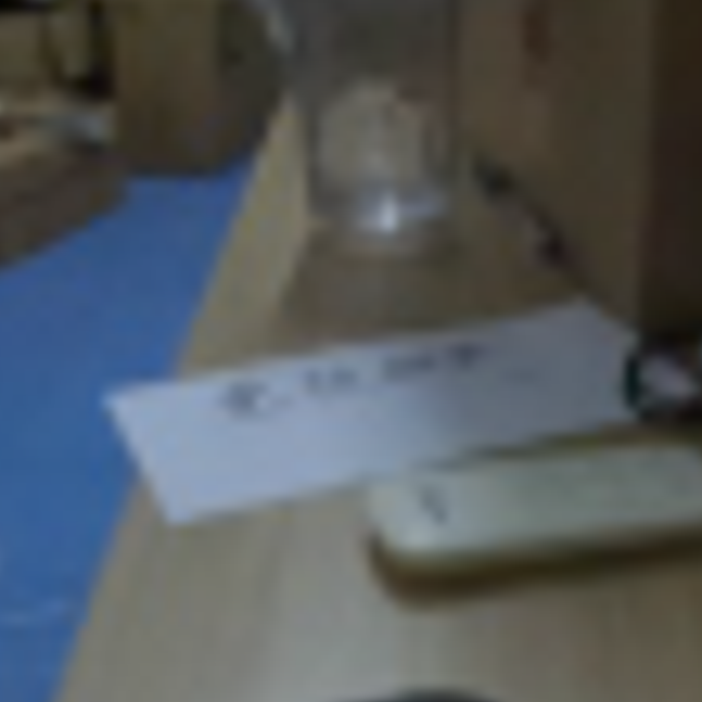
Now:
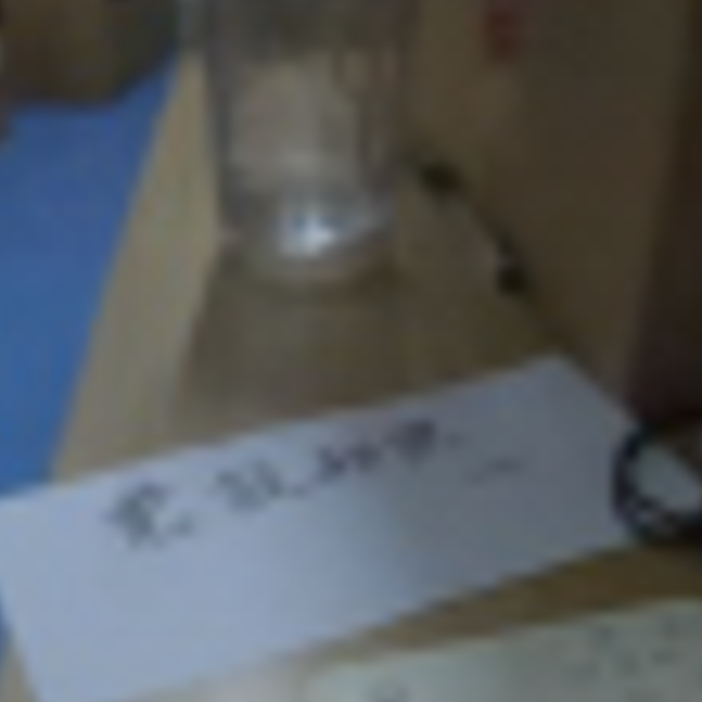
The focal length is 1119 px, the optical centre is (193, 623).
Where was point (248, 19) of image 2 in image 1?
[328, 46]
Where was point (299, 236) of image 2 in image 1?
[375, 218]
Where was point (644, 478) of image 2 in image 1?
[647, 376]
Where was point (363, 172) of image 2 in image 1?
[428, 168]
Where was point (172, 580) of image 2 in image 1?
[267, 439]
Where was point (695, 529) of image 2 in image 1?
[688, 412]
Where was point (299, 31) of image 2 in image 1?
[369, 46]
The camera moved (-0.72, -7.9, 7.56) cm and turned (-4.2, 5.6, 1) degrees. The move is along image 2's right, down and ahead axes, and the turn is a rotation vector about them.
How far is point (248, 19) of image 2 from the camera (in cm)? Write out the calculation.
Same point in image 1: (328, 46)
Lens distortion: too large to triangulate
Depth ~ 35.1 cm
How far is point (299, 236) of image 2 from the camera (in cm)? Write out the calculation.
Same point in image 1: (375, 218)
Lens distortion: too large to triangulate
Depth ~ 40.6 cm
